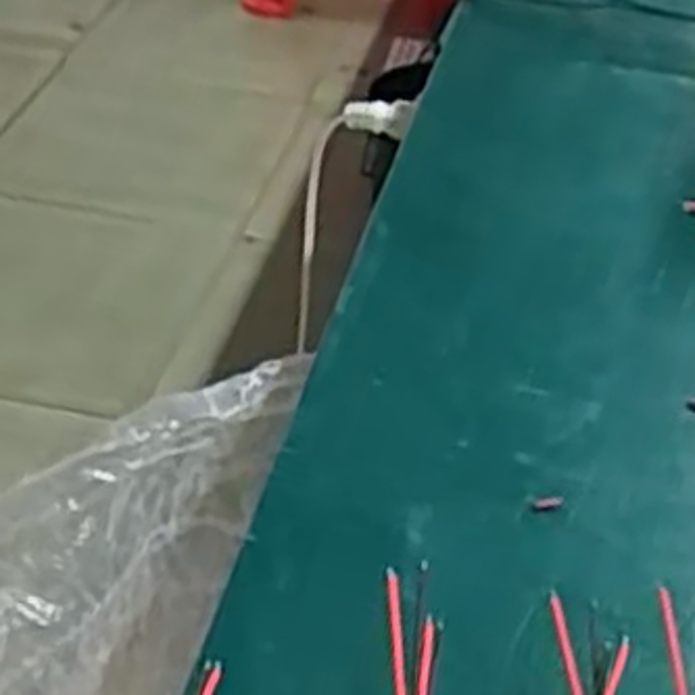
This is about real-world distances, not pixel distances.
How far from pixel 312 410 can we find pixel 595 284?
0.11 metres

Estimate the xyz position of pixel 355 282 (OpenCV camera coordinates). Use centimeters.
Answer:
(0.3, -2.0, 42.3)

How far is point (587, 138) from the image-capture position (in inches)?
19.97

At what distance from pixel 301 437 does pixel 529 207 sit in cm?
14.5

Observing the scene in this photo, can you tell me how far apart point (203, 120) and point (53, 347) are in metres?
0.51

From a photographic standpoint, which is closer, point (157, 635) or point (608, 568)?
point (608, 568)

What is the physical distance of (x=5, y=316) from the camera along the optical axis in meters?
1.55

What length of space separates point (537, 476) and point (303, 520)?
0.07m

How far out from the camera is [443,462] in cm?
36.6

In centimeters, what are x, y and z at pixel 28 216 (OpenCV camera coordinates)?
(-39.4, -15.7, 167.8)

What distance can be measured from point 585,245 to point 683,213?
0.04 metres

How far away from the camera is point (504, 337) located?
0.41m

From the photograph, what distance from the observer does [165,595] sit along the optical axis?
544mm

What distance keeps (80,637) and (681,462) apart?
25.1cm

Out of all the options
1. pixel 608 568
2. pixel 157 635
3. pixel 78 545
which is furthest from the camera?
pixel 157 635

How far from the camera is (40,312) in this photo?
1549 millimetres

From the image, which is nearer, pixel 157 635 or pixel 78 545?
pixel 78 545

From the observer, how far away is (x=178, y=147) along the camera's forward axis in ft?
6.01

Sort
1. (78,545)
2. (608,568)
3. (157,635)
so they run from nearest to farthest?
1. (608,568)
2. (78,545)
3. (157,635)

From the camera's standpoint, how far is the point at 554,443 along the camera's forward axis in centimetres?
37.1

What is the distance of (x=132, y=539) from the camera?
0.51 m

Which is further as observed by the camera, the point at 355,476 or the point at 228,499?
the point at 228,499

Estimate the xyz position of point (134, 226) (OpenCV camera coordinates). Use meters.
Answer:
(-0.263, -0.145, 1.673)
